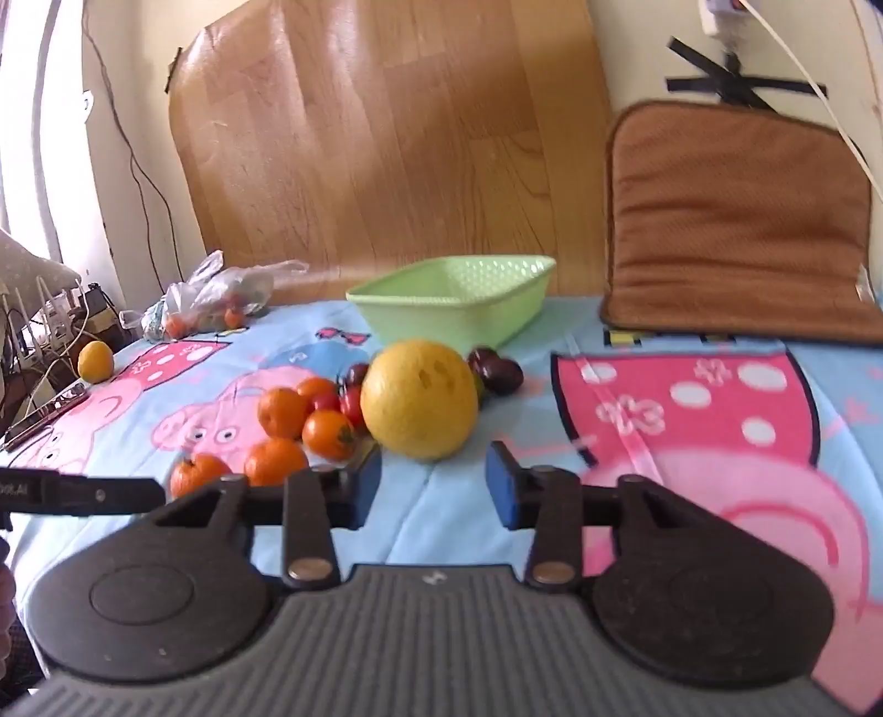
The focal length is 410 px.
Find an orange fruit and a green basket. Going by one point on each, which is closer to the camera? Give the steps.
Orange fruit: at (274, 459), depth ≈ 20.7 cm
Green basket: at (461, 302), depth ≈ 31.0 cm
Depths: 20.7 < 31.0
Closer: orange fruit
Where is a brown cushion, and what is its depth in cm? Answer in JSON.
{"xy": [740, 215], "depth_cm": 35.2}
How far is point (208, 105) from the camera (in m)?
0.566
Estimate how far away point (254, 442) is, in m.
0.277
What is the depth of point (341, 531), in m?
0.191
